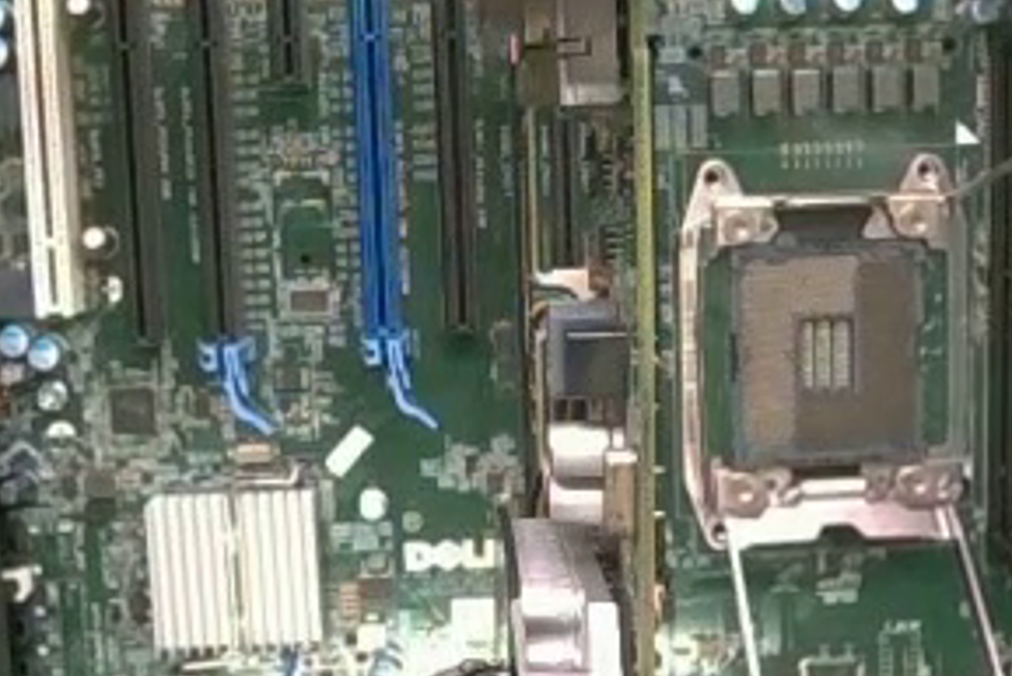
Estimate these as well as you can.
Wider than 0.1 metres? I mean the CPU socket at pixel (824, 302). Format: JSON
=> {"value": false}
Tell me the distance between the camera and the CPU socket at pixel (824, 302). Answer in m. Format: JSON
=> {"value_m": 0.358}
Distance of the motherboard at pixel (278, 243) from the lens, in m? Format: JSON
=> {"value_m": 0.353}
